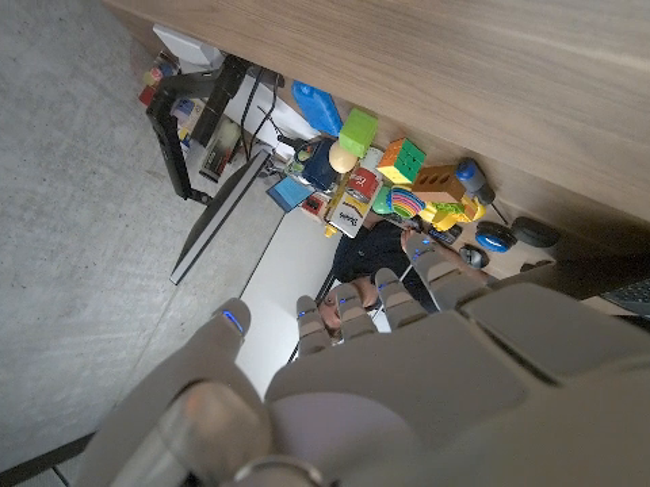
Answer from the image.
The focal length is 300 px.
Camera distance of point x=340, y=248? Use cm.
It's roughly 142.0 cm from the lens.
What is the Euclidean distance between point x=355, y=163 and point x=222, y=129? Use cm.
Around 65.3 cm, point to point.
Tell which is farther away: point x=233, y=131 or point x=25, y=38.
The more distant is point x=233, y=131.
What's the range from the camera to point x=355, y=163? Use cm.
About 70.9 cm.
Of point x=222, y=129 and point x=210, y=81, which is a longer way from the camera?
Point x=222, y=129 is the more distant one.
From the camera, how far is point x=205, y=68? Use cm.
I'd estimate 68.7 cm.
what is distance between point x=25, y=38 and point x=205, y=68
Use cm.
approx 45.0 cm
